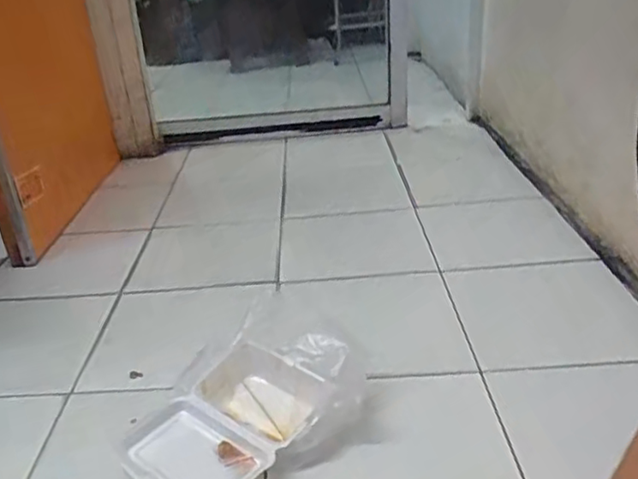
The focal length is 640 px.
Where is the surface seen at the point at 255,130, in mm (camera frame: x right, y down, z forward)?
(-206, -351, 2091)

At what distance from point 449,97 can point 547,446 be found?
1762mm

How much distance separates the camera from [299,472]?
0.76m

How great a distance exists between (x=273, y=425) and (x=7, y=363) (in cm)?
61.4

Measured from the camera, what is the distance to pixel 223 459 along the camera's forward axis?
0.76 m

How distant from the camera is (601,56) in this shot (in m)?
1.19

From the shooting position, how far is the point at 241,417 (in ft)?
2.71

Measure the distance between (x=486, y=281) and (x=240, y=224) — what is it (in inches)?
22.58

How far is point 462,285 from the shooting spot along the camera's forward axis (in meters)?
1.18

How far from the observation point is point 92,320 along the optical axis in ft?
4.08

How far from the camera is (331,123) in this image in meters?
2.04

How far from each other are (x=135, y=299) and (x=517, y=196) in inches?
34.17

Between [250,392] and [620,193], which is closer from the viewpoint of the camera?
[250,392]

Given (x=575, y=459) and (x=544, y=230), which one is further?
(x=544, y=230)

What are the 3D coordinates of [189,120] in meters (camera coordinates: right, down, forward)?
(-0.418, -0.383, 2.075)

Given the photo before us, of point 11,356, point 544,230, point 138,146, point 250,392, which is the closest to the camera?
point 250,392

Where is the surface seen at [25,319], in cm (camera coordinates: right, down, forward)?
(-55.9, 15.1, 118.9)

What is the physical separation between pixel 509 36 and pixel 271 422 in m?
0.96

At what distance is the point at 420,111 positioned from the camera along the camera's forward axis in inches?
88.70

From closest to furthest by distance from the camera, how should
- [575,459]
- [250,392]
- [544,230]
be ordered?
[575,459] < [250,392] < [544,230]

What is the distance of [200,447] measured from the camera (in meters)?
0.78

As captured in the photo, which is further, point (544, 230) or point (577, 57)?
point (544, 230)

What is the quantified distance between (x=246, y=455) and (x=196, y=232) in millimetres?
721
